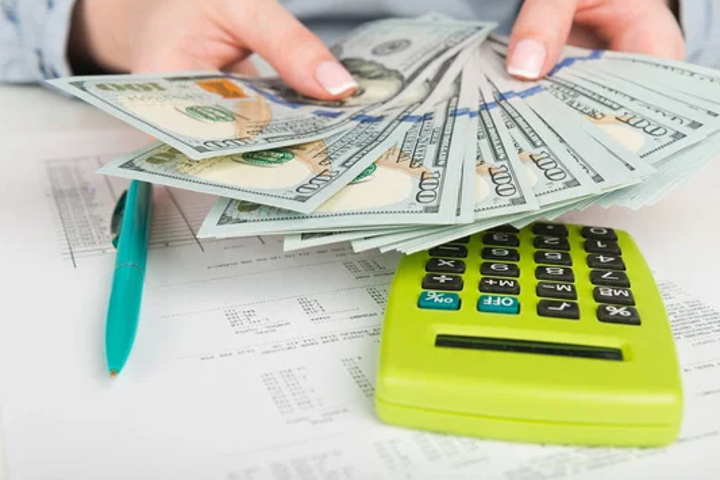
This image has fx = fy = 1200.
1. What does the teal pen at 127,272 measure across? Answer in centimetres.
1 cm.
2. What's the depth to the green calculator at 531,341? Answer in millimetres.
340 mm.
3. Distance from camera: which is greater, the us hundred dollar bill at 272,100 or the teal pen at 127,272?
The us hundred dollar bill.
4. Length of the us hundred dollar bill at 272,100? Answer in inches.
6 in.
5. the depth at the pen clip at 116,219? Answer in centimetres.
41 cm.
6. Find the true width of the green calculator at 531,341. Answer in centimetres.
8 cm.
